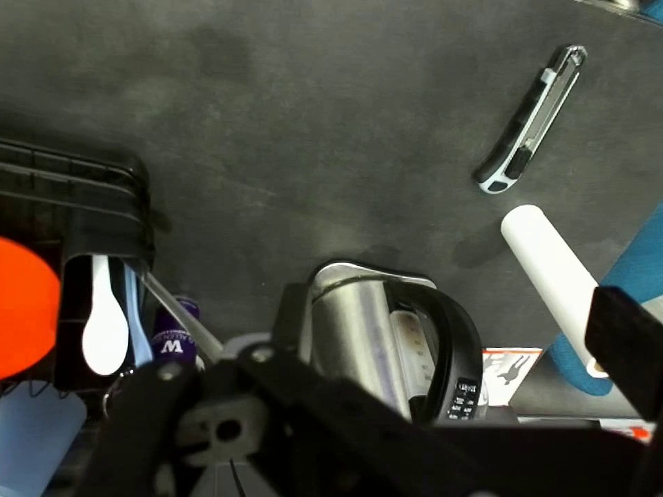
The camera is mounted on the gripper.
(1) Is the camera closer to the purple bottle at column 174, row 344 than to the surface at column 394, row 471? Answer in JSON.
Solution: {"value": false}
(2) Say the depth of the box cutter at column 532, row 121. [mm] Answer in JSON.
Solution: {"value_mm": 494}
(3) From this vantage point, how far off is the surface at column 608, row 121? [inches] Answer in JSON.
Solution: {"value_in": 20.6}
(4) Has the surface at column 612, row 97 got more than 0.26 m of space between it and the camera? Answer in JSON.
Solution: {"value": true}
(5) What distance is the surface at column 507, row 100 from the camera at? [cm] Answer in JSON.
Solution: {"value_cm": 49.1}
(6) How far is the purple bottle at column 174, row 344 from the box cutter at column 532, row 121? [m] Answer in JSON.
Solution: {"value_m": 0.441}
